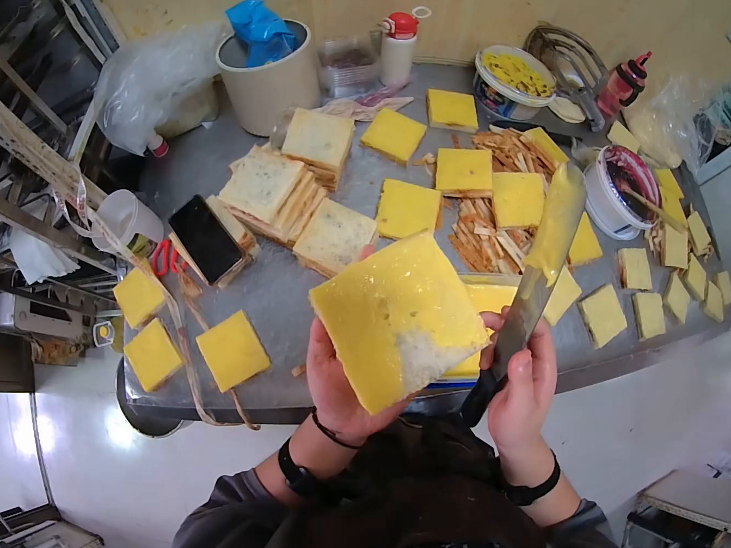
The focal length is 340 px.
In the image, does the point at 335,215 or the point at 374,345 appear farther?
the point at 335,215

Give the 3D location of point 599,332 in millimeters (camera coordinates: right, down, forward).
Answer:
(485, 111, 560)

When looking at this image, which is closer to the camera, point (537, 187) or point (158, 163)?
point (537, 187)

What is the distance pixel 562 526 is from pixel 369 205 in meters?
0.596

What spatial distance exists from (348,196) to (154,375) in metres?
0.506

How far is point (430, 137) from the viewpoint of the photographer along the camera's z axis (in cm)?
68.6

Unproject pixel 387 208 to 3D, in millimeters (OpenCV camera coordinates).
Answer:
(40, -120, 605)

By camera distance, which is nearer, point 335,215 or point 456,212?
point 335,215

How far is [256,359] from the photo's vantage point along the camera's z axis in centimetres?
52.8

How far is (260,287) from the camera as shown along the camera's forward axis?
586 mm

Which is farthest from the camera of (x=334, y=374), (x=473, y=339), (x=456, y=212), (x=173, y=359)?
(x=456, y=212)

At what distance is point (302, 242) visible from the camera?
53.8cm

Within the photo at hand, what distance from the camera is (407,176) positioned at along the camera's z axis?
64.3 cm

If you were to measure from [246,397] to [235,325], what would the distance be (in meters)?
0.129

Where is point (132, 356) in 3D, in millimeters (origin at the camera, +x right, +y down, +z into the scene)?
(-451, 151, 520)

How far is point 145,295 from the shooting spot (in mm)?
545

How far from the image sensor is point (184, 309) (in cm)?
56.8

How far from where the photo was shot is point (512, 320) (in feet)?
0.781

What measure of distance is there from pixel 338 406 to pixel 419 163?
0.533m

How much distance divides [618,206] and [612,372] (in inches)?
13.81

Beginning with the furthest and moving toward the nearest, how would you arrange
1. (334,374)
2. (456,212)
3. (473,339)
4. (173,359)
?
1. (456,212)
2. (173,359)
3. (334,374)
4. (473,339)

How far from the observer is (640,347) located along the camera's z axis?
22.24 inches

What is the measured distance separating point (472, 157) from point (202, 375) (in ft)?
2.194
